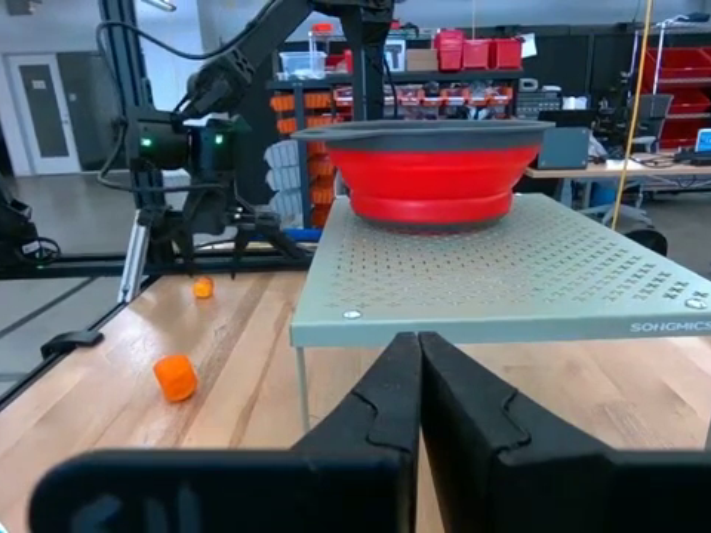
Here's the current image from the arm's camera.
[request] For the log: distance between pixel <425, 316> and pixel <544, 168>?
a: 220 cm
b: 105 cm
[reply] a: 220 cm
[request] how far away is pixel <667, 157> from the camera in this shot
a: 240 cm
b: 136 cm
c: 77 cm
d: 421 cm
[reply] a: 240 cm
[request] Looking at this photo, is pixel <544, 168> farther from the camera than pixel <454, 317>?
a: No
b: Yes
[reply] b: Yes
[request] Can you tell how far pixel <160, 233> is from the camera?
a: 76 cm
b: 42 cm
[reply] a: 76 cm
